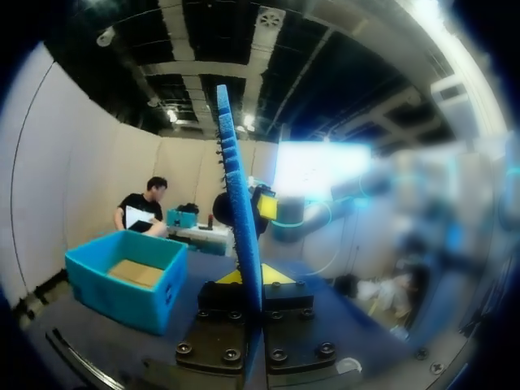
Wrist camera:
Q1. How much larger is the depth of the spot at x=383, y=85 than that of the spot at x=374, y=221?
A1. about 0.51 m

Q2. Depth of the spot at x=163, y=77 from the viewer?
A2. about 3.32 m

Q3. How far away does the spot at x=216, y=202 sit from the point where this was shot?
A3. about 0.33 m

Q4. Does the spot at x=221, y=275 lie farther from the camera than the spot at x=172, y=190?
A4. no

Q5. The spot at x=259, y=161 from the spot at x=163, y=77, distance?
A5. about 4.02 m

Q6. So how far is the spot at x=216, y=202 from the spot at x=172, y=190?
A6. about 2.36 m

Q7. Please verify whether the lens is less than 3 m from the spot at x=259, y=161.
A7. yes

